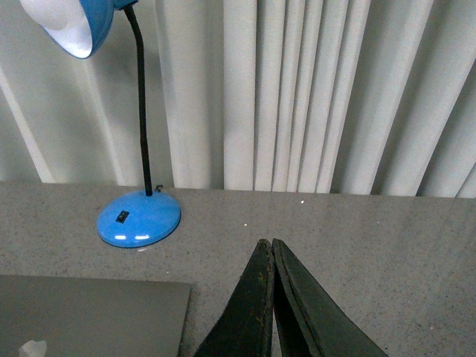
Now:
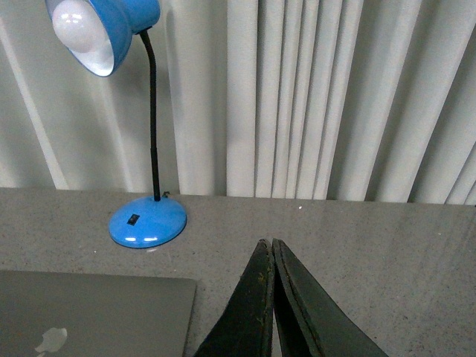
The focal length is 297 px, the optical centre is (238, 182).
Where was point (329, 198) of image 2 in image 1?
[333, 191]
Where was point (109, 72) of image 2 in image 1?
[88, 53]
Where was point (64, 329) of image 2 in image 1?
[44, 342]
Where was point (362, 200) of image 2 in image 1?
[368, 194]
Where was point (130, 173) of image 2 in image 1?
[120, 165]
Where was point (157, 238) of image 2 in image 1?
[149, 236]
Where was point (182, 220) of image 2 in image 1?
[176, 216]
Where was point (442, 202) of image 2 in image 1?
[453, 196]
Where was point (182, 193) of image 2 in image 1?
[176, 186]
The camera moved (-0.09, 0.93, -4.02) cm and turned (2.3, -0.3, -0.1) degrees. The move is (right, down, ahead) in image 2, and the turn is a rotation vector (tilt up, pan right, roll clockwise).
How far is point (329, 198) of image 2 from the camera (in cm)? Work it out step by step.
Same point in image 1: (333, 191)
Lens distortion: small
With the camera's turn undone = (333, 191) rotated by (-2.3, 0.3, 0.1) degrees = (335, 203)
Shift in x = 335 − 329 = 6 px, too small to triangulate
Depth by eye ≈ 65.6 cm
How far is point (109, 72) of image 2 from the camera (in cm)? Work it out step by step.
Same point in image 1: (88, 53)
Lens distortion: small
With the camera's turn undone = (88, 53) rotated by (-2.3, 0.3, 0.1) degrees = (93, 67)
Shift in x = 93 − 109 = -16 px
Pixels from centre = 93 − 238 = -145 px
Depth = (focal length × move right − pixels from centre × move ahead) / shift = (297 × (-0.09) − (-145) × (-4.02)) / (-16) = (-26.73 − 582.9) / (-16) = -609.63 / (-16) = 38.1 cm
